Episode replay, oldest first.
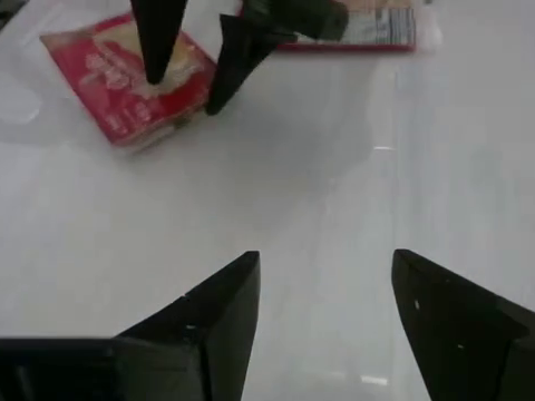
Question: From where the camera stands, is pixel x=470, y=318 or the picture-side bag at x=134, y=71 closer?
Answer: It looks like pixel x=470, y=318 is nearer.

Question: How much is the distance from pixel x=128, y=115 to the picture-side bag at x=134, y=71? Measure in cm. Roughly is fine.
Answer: That's roughly 5cm.

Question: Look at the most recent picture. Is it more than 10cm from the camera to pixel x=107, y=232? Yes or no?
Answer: yes

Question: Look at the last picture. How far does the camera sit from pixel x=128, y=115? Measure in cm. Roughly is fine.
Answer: It's roughly 26cm from the lens.

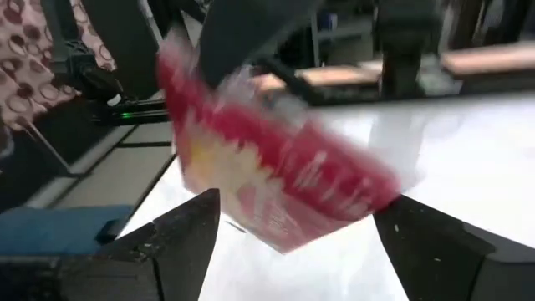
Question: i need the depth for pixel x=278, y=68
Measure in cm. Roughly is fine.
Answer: Somewhere near 43cm.

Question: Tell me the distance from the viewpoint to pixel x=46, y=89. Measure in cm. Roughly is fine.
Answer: That's 96cm.

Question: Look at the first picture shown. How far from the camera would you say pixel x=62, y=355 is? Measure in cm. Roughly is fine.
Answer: That's 4cm.

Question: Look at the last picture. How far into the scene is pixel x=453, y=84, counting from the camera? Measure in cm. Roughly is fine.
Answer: The camera is 43cm from pixel x=453, y=84.

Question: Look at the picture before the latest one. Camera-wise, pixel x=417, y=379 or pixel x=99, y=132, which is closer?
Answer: pixel x=417, y=379

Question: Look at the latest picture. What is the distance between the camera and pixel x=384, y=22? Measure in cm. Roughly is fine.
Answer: The camera is 38cm from pixel x=384, y=22.

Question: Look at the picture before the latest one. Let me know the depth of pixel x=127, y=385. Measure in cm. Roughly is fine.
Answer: Maybe 4cm.

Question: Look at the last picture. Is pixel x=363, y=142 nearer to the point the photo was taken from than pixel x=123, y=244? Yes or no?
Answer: no

